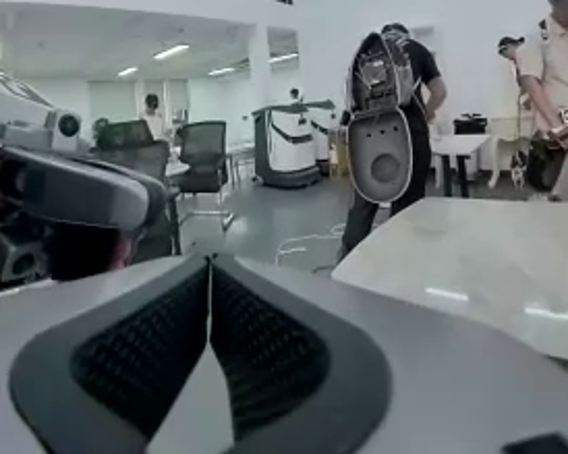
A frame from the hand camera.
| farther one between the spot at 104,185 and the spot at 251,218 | the spot at 251,218 |
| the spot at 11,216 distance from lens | 15 cm |
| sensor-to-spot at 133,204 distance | 15 cm |
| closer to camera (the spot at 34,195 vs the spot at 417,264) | the spot at 34,195 |
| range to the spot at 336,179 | 428 cm |
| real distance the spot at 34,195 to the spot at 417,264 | 71 cm |
